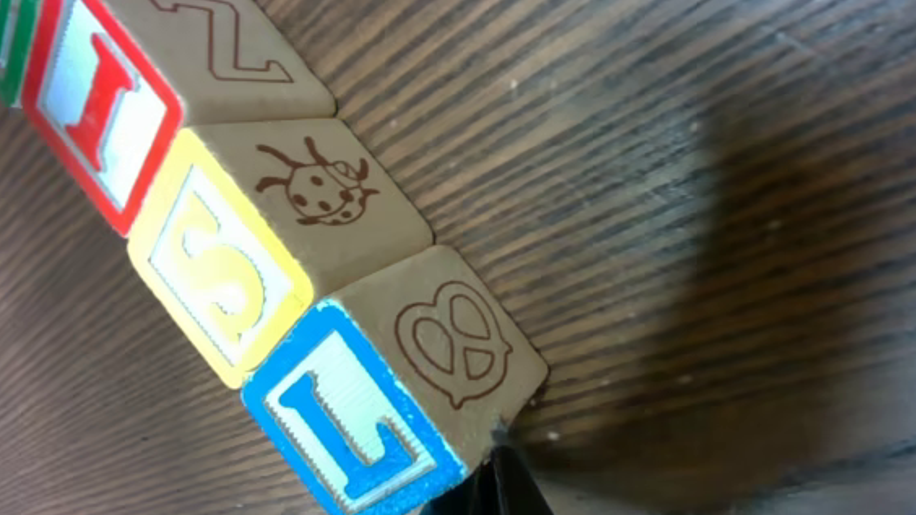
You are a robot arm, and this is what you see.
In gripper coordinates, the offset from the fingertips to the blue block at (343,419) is 2 cm left, 2 cm up and 1 cm back.
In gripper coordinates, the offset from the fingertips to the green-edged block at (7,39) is 7 cm left, 7 cm up and 2 cm forward.
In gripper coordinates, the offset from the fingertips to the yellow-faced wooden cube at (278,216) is 3 cm left, 5 cm up and 0 cm back.
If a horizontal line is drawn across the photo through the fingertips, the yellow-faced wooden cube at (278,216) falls above it.
